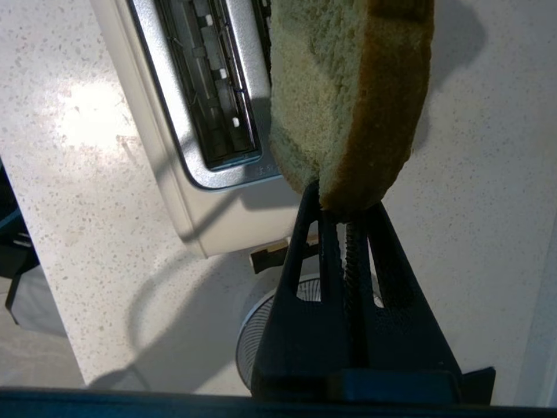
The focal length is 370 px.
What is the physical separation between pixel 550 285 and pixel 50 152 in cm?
61.0

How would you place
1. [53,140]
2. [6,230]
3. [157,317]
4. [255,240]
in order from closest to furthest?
[255,240]
[53,140]
[157,317]
[6,230]

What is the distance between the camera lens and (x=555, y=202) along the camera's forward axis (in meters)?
0.46

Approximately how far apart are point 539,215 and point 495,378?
268 millimetres

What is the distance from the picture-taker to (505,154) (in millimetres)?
423

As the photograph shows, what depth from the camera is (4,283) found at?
4.170 feet

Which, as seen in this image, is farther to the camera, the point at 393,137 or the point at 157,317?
the point at 157,317

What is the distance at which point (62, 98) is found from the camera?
12.60 inches

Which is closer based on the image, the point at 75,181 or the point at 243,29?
the point at 243,29

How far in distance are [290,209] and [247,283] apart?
0.23 m

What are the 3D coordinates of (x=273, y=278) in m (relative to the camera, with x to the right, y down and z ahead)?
(-0.004, 0.077, 0.421)

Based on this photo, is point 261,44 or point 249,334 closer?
point 261,44

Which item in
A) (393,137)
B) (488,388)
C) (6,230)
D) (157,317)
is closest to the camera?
(393,137)

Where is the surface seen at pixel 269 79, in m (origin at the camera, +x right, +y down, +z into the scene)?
(-0.004, -0.064, 0.188)

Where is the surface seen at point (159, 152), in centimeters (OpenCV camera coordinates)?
(-5.9, -2.8, 19.2)

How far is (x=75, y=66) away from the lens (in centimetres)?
31.3

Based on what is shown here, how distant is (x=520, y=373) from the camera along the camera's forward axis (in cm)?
56.1

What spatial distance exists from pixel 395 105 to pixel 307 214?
48mm

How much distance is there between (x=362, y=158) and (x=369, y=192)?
1.2 cm

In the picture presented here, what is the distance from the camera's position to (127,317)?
40.6cm

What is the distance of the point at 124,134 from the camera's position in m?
0.34

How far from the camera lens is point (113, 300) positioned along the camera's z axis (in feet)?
1.30

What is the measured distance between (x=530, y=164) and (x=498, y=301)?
19.3 cm
